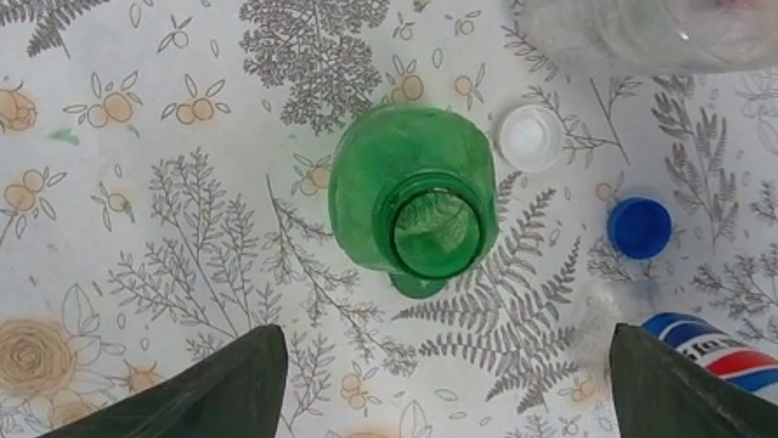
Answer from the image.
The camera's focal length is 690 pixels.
Taking horizontal pixel position as a number rising toward the right, does the green bottle near (412, 180) score higher than the white cap near (529, 133)? no
If a cloth is pulled across the picture starting from the left edge, which gets covered first: the white cap near (529, 133) or the green bottle near (412, 180)? the green bottle
If a rail moved the gripper sideways until it reached the blue cap near (641, 225), would it carry the gripper right or left in the camera image? right
Which way should the blue cap near (641, 225) slide to reach the nearer side edge of the photo, left or right? right
If the image is covered over from the bottom upward, is the blue cap near (641, 225) hidden before the white cap near (529, 133)? yes
If the blue cap near (641, 225) and the green bottle near (412, 180) were slid sideways until both sat on one line of sight from the camera, which would block the view of the other, the blue cap near (641, 225) or the green bottle near (412, 180)? the green bottle
